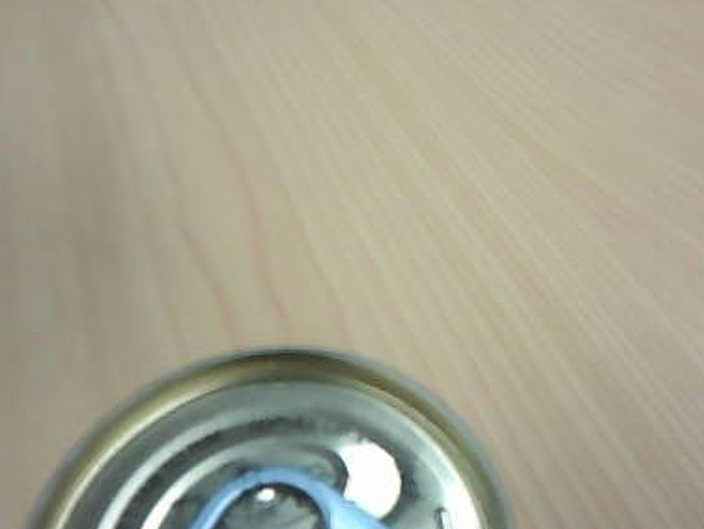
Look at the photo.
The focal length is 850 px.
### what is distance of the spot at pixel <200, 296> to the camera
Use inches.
I'd say 10.7 in.

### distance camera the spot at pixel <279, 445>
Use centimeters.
11.2 cm or so.

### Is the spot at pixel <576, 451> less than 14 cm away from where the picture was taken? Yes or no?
No

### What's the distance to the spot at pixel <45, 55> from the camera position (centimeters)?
Its depth is about 43.5 cm.

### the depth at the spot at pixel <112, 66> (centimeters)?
Close to 40.2 cm.

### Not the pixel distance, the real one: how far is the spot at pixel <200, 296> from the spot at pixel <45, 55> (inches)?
The distance is about 8.9 in.

